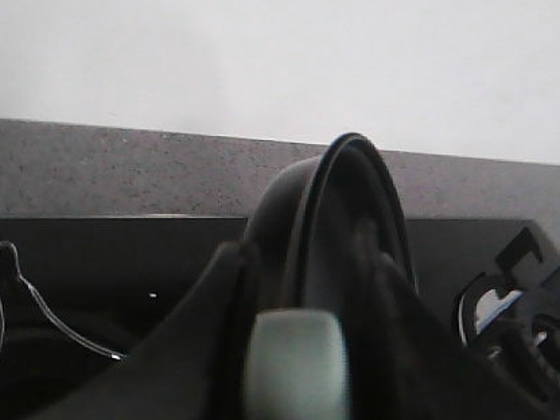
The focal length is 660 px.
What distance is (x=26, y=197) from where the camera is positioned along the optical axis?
476 mm

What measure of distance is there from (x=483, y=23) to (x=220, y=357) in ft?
1.966

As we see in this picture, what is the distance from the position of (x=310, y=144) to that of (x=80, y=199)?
25.3 cm

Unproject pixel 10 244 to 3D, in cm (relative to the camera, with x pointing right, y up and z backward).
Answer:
(-17.2, -2.1, -43.7)

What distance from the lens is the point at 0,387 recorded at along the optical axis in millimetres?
364

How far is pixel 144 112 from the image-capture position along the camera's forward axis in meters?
0.553

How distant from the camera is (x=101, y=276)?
457mm

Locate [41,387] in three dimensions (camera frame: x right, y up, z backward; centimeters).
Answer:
(-12.7, -9.4, -37.4)

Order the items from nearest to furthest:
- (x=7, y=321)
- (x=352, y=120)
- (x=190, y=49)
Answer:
(x=7, y=321) < (x=190, y=49) < (x=352, y=120)

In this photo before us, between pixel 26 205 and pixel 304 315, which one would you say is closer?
pixel 304 315

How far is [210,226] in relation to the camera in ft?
1.753

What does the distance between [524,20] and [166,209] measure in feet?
1.290

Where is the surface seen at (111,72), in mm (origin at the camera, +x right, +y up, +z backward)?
(-129, 106, -505)

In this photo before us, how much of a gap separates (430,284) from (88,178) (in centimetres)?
31.4

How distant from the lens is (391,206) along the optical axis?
238 mm

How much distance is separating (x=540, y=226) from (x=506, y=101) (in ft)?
0.514

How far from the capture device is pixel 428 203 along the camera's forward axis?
0.704 m

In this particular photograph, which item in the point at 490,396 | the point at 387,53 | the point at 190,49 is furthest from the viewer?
the point at 387,53

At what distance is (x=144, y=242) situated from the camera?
49.3 centimetres

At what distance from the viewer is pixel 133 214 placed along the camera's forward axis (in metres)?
0.510

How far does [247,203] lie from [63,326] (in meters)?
0.206

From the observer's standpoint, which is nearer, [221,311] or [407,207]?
[221,311]

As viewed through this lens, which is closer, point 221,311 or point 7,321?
point 221,311
